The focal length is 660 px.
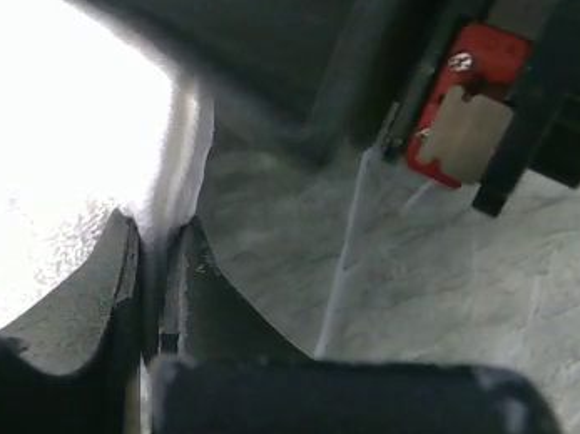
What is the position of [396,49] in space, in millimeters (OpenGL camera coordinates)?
(13, 21, -81)

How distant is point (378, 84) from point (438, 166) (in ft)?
0.042

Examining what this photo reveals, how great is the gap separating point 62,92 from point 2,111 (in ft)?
0.048

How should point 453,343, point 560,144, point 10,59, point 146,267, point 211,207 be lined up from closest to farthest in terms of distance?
point 560,144, point 146,267, point 10,59, point 211,207, point 453,343

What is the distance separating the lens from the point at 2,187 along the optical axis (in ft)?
0.480

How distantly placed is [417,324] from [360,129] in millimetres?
111

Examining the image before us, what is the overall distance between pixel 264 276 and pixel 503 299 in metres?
0.065

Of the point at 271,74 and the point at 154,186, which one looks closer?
the point at 271,74

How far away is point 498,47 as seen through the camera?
7.8 centimetres

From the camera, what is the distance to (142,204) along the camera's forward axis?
151 millimetres

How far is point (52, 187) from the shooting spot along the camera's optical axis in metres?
0.148

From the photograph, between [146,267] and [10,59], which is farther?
[10,59]

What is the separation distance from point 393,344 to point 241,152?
0.225 feet

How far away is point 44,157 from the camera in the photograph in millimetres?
145

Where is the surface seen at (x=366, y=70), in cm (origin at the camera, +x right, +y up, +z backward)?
(0.9, 1.8, -8.0)

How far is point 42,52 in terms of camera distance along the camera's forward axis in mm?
137

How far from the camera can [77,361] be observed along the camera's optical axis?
0.068 meters

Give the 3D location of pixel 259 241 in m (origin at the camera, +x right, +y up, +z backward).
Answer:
(-0.008, -0.006, -0.168)

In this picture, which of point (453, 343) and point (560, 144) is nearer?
point (560, 144)

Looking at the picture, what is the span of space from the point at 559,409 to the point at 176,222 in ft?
0.424

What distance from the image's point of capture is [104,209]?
0.495 feet

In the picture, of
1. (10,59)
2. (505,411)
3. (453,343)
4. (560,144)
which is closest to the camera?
(505,411)

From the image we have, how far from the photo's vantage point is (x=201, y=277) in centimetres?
10.4
